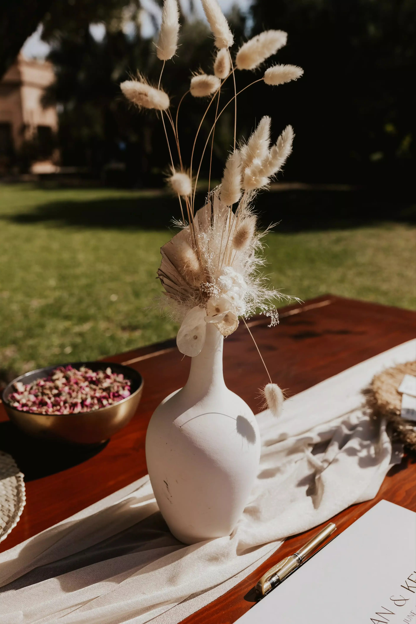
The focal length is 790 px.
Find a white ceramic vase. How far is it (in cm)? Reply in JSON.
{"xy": [202, 450], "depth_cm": 81.8}
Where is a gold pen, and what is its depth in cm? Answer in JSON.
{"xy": [291, 561], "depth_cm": 83.8}
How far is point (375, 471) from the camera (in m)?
1.01
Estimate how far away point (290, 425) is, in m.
1.12
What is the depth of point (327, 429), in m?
1.12
